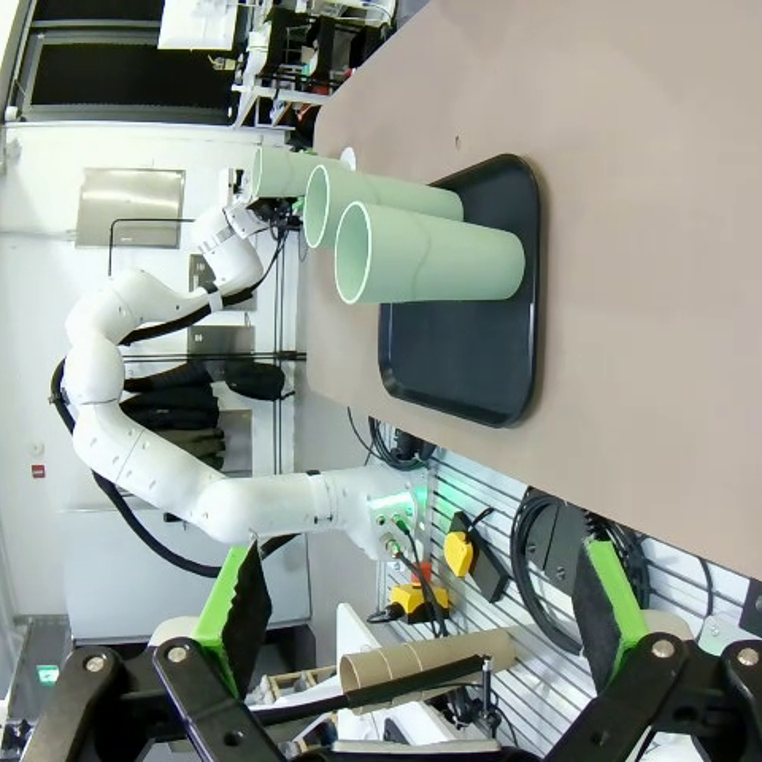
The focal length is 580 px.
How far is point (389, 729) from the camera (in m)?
1.035
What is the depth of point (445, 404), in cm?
64.7
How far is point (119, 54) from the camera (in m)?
3.614
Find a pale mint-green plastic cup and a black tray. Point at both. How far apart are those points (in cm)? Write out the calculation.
Pale mint-green plastic cup: pixel (397, 254), depth ≈ 44.9 cm
Black tray: pixel (457, 357), depth ≈ 63.3 cm
Offset across the image ≈ 9.5 cm
Depth offset = 63.3 - 44.9 = 18.4 cm
Distance = √(offset across the image² + depth offset²) = √(9.5² + 18.4²) = 20.7 cm
